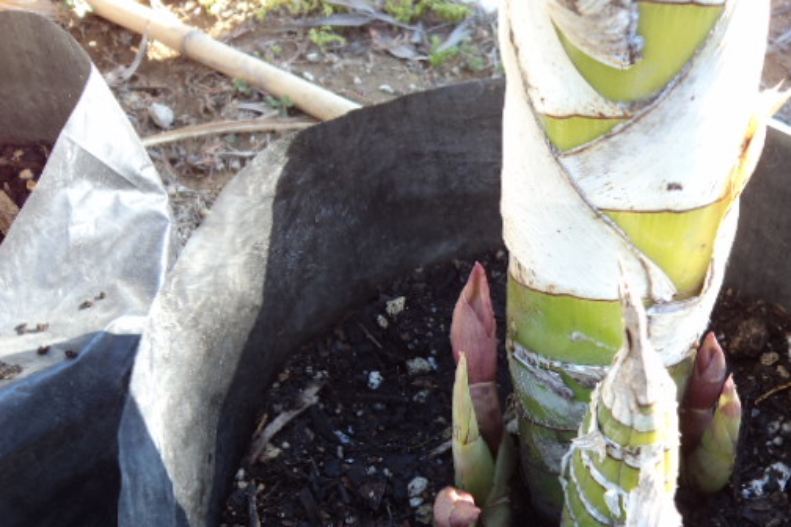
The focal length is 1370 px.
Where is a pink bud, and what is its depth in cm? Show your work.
Pixel: (476, 328)
Edges: (474, 264), (477, 383)
Span in pixels = √((477 - 474)² + (383 - 264)²) = 119 px
Physical span ≈ 5.0 cm
Distance = focal length × physical span / span in pixels = 1370 × 5.0 / 119 = 57.6 cm
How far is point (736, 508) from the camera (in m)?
0.621
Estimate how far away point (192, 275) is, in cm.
58.5
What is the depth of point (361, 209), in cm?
67.5
